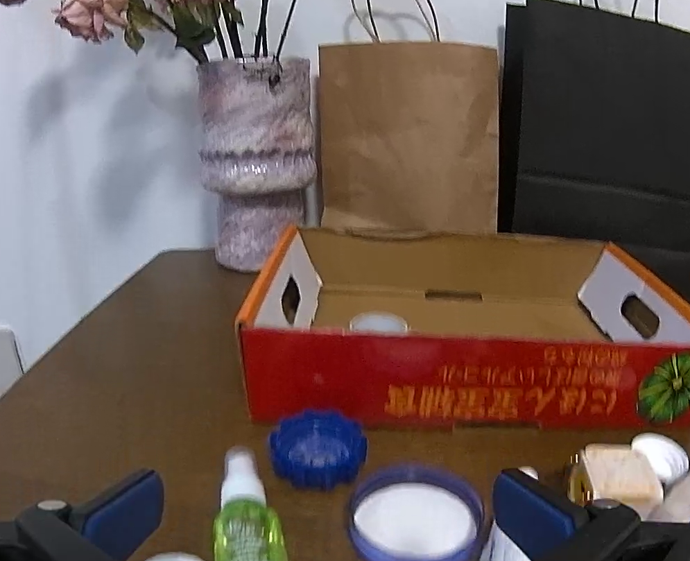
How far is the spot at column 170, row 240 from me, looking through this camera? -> approx. 70.6 centimeters
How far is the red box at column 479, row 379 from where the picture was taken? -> approx. 30.0 centimeters
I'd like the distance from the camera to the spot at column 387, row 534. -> approx. 23.2 centimeters
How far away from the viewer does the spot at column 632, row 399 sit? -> approx. 30.1 centimeters
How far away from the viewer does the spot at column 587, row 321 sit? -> approx. 47.8 centimeters
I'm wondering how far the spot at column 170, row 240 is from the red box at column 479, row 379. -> approx. 53.5 centimeters
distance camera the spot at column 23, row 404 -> approx. 33.0 centimeters
